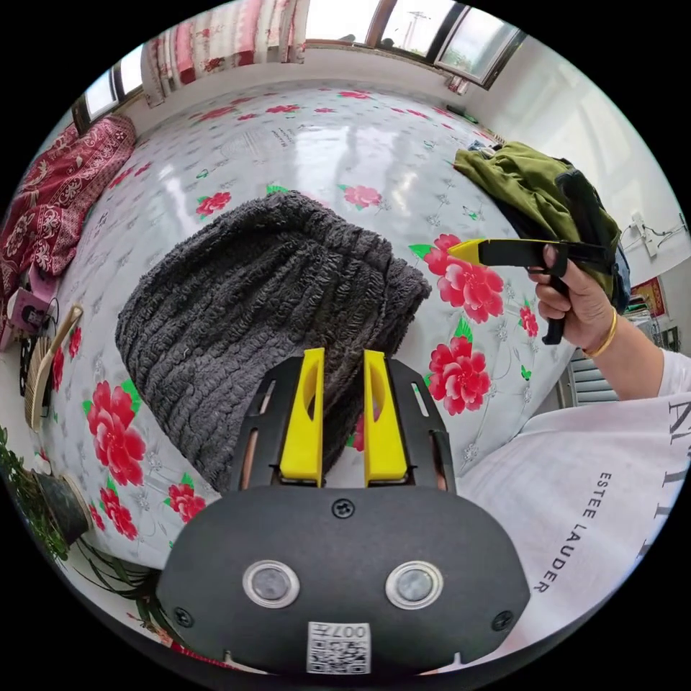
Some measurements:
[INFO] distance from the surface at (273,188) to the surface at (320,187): 9.5 cm.
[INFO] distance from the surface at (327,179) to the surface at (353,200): 9.4 cm.
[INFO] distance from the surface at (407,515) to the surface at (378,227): 33.1 cm.
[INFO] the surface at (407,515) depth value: 4.4 cm.
